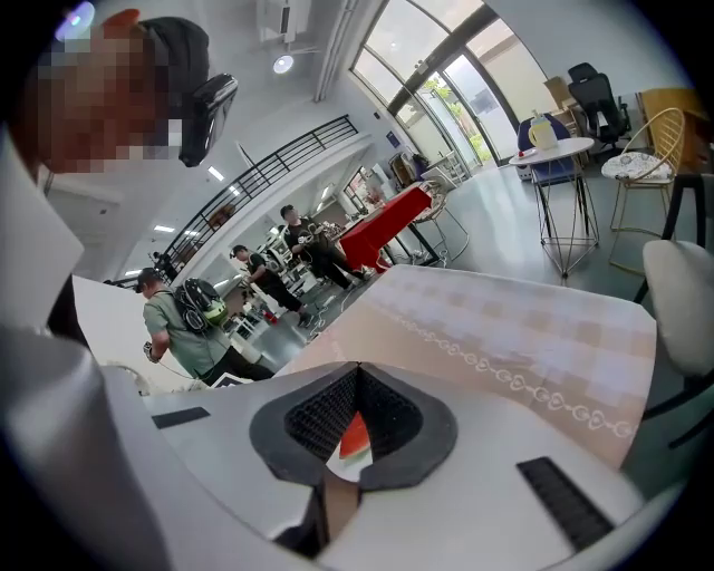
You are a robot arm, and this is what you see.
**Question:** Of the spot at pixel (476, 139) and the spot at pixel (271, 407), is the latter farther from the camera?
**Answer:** No

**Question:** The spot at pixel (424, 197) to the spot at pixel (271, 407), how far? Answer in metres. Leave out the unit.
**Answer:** 1.59

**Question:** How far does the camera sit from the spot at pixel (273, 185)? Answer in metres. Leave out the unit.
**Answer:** 3.66

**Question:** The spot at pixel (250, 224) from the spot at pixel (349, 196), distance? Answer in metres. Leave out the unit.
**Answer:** 5.30

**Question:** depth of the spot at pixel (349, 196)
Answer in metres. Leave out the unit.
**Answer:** 7.70

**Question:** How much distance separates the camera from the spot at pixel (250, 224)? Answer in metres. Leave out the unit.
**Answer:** 3.70

